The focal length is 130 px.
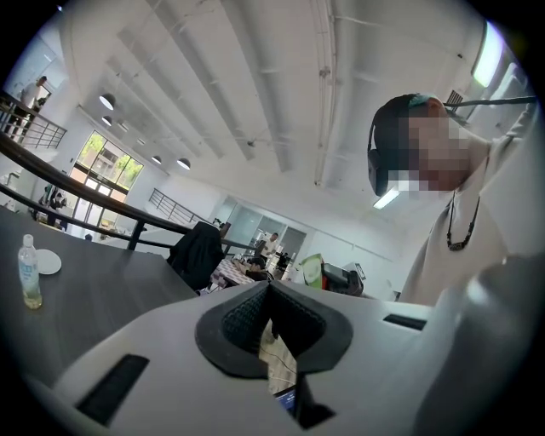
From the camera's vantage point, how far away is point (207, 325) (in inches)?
2.51

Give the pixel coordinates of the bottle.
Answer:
[28,273]

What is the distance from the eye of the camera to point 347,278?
27.5cm
